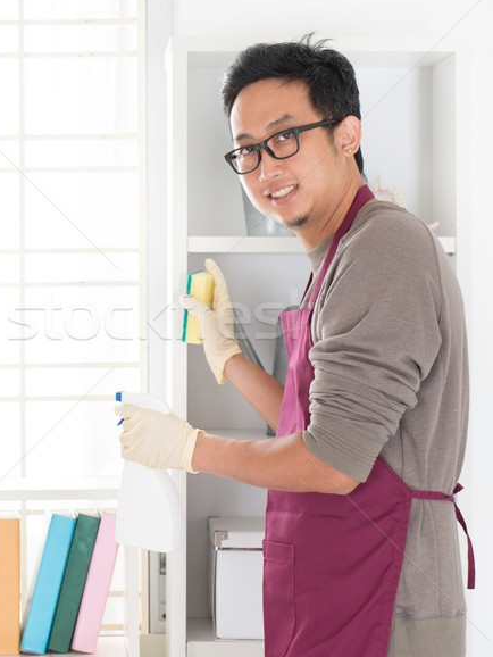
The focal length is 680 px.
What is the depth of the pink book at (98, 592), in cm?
140.1
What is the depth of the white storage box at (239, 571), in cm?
142.4
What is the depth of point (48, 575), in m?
1.394
